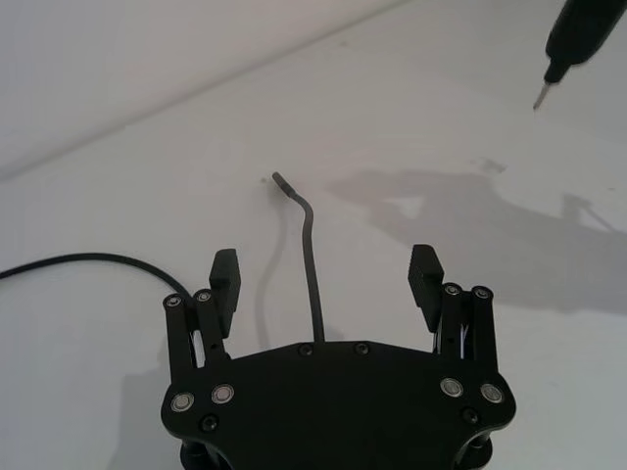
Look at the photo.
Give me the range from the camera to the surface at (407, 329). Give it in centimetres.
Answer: 26.7 cm from the camera.
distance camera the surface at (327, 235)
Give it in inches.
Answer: 12.8 in.
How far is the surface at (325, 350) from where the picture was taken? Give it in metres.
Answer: Estimated at 0.117 m.
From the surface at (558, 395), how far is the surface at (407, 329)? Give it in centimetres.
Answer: Approximately 9.9 cm.
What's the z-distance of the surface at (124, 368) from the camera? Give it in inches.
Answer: 9.7 in or so.
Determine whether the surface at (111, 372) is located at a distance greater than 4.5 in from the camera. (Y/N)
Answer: Y
